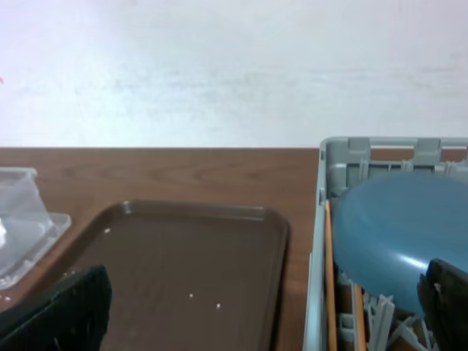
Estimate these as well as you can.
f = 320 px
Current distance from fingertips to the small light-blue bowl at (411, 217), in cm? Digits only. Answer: 25.1
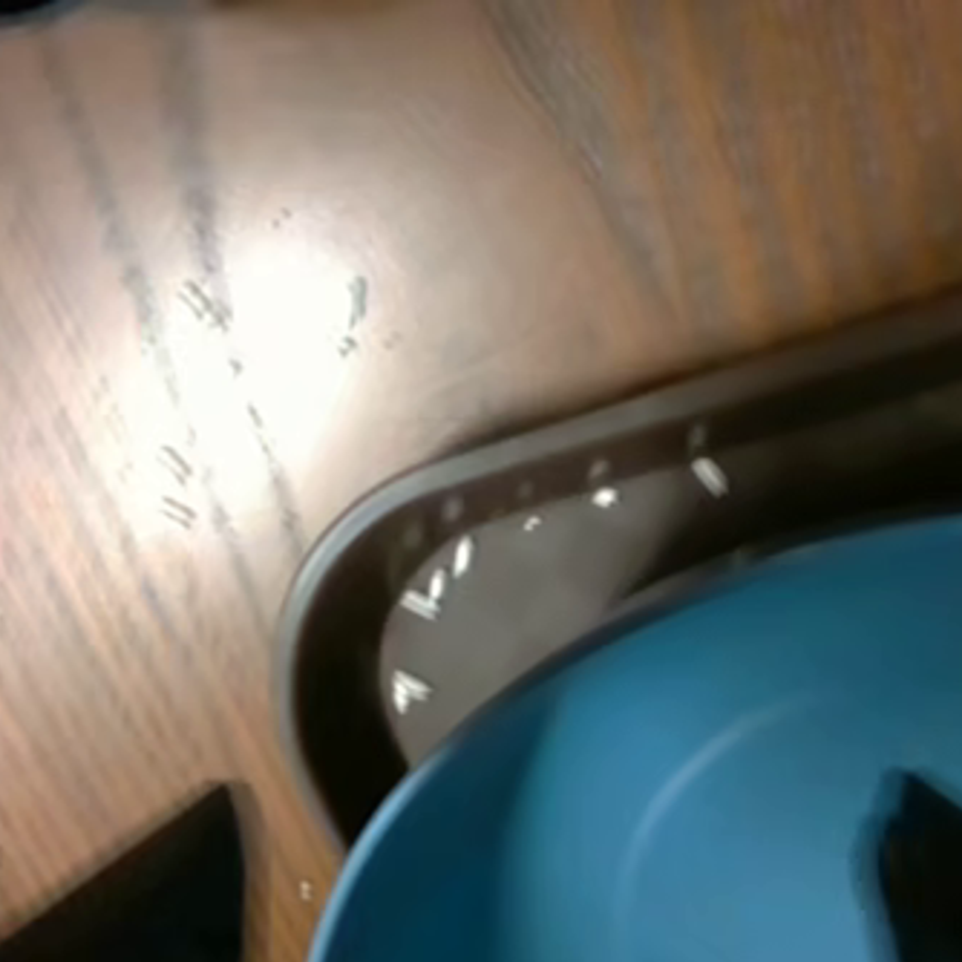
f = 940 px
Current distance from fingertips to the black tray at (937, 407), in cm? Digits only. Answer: 8.9
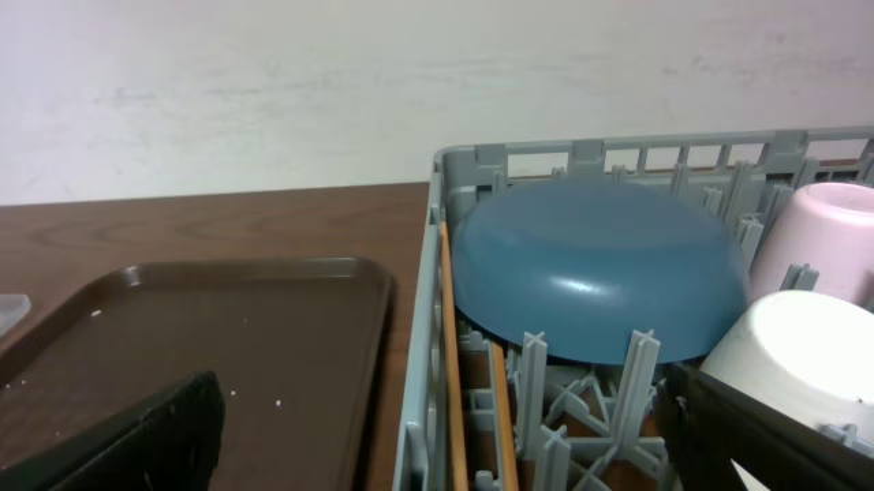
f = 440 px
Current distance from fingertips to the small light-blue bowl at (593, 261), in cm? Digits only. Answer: 17.3
